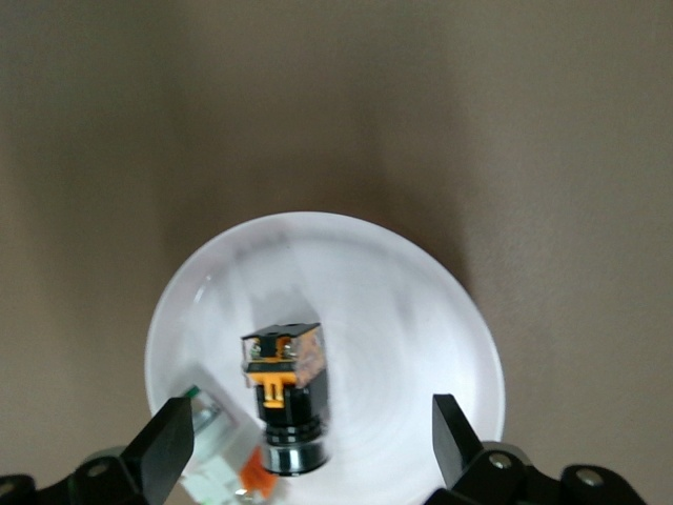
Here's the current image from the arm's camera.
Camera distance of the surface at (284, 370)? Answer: 18.6 centimeters
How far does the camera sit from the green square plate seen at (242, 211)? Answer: green square plate not found
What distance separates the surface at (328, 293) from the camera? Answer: 21.3 centimeters
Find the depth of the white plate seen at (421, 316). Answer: 20.3 centimeters
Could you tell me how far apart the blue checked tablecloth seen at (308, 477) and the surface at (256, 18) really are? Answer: blue checked tablecloth not found
